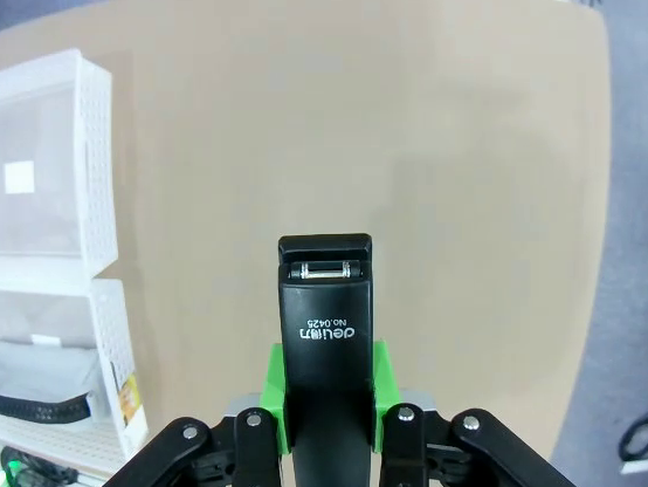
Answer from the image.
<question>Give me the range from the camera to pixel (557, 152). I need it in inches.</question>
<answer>Approx. 13.9 in.</answer>
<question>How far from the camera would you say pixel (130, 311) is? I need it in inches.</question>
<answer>Approx. 16.3 in.</answer>
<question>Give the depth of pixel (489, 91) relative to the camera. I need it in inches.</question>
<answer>Approx. 13.7 in.</answer>
